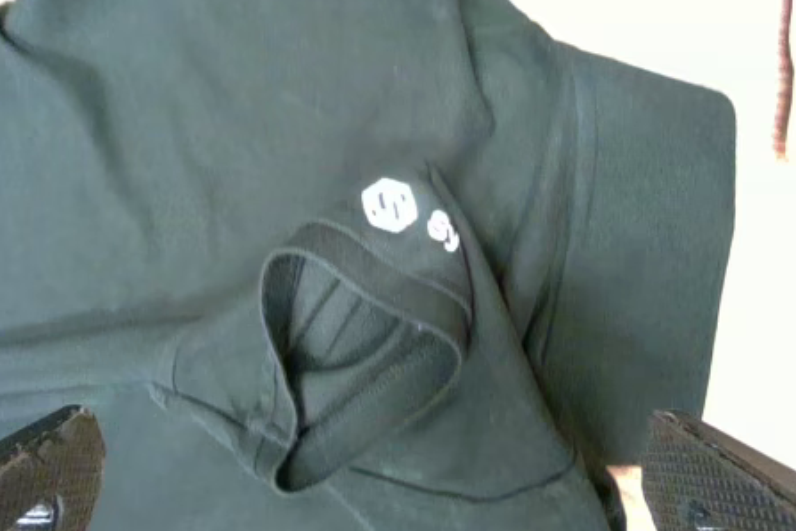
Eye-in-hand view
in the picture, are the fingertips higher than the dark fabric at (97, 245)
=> no
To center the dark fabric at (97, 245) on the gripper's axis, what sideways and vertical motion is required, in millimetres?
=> 140 millimetres left / 58 millimetres down
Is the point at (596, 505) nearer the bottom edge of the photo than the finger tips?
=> yes
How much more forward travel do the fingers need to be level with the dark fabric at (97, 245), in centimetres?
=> roughly 18.9 centimetres
